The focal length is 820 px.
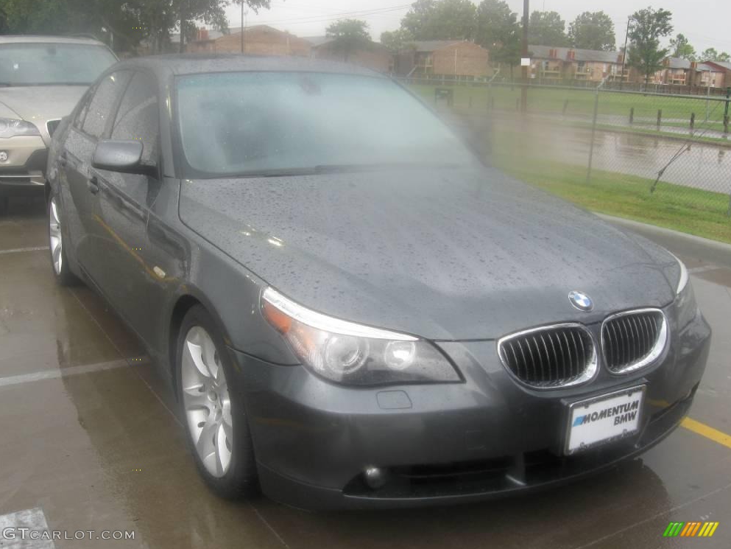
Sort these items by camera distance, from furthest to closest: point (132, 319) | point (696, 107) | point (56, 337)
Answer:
point (696, 107) → point (56, 337) → point (132, 319)

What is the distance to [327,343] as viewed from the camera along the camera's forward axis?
8.22 feet

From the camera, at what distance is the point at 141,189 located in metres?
3.80

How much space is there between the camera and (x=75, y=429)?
3701 mm

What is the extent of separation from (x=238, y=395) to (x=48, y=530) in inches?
34.2

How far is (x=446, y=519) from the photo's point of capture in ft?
9.65

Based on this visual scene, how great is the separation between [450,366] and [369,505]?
505mm

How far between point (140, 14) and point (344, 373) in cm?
2560

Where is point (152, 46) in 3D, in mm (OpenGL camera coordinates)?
(-7397, 7880, -28397)

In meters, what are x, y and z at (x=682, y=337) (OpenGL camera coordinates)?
(1.15, -0.23, -2.98)

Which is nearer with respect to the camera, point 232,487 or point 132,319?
point 232,487

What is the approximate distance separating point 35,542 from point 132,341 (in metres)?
2.09

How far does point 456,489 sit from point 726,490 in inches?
51.5

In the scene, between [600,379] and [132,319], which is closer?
[600,379]

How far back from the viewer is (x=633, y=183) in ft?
39.6

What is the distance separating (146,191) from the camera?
375 centimetres

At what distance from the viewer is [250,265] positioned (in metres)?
2.82

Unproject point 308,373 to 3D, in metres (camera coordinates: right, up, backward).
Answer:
(-0.17, -0.30, -2.50)

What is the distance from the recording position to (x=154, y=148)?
3.83 meters

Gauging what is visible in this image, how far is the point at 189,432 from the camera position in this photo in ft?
10.6

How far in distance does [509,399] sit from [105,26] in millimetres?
26288

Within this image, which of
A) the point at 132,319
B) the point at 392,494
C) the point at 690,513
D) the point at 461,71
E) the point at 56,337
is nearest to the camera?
the point at 392,494

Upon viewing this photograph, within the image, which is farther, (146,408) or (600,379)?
(146,408)
